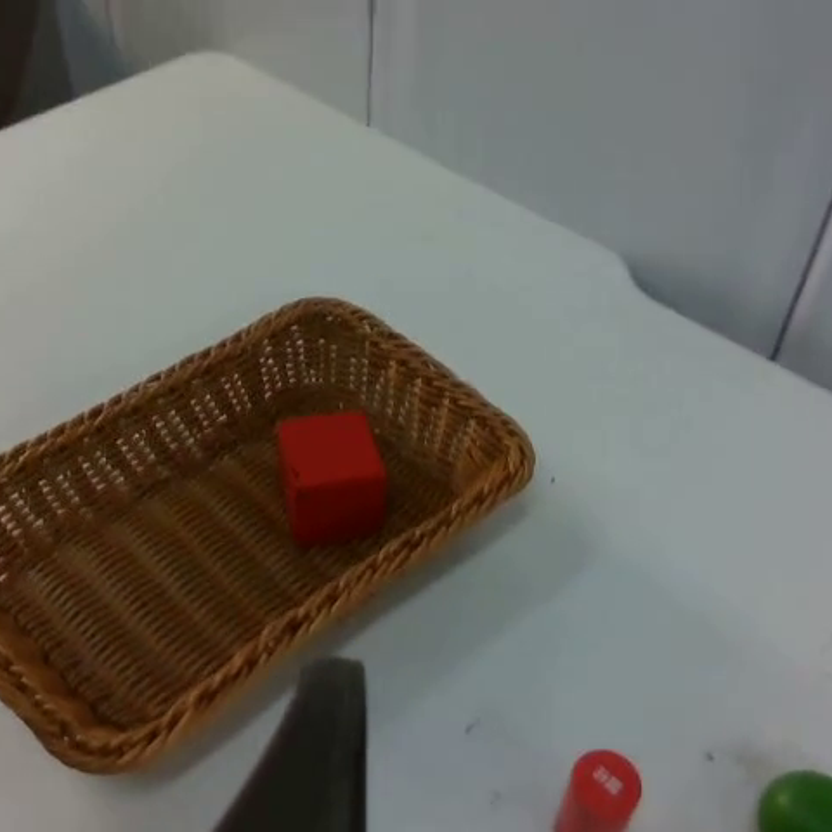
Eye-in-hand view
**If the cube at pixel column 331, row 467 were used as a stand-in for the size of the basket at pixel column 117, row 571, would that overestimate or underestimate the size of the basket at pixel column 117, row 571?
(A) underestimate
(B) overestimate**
(A)

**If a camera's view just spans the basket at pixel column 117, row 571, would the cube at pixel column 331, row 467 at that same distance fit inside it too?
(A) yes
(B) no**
(A)

